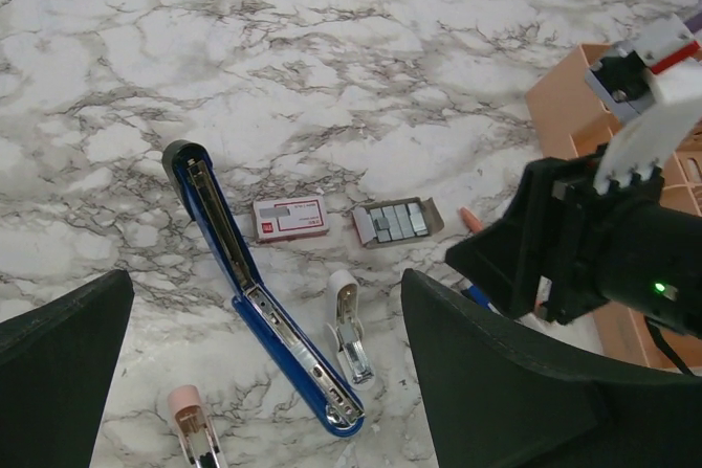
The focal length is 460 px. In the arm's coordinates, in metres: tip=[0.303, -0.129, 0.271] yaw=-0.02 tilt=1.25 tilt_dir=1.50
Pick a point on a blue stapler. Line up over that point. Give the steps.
Blue stapler: pixel (330, 399)
Spot straight below the gripper: (223, 354)
Offset right in the image ≈ 0.087 m
Offset up in the image ≈ -0.036 m
Image right, in the arm's axes = (cos(yaw), sin(yaw)) = (cos(-0.02), sin(-0.02)) = (1.000, -0.020)
Image up, in the arm's axes = (-sin(yaw), cos(yaw)) = (0.020, 1.000)
Move = offset right · image right + offset up · image up = 0.087 · (1.000, -0.020) + (-0.036) · (0.020, 1.000) = (0.086, -0.038) m
New position = tip + move = (0.303, -0.129) + (0.086, -0.038) = (0.389, -0.167) m
Length of the move = √(0.086² + (-0.038)²) = 0.094 m
Lined up already (within 0.02 m)? 0.094 ≥ 0.02, so no
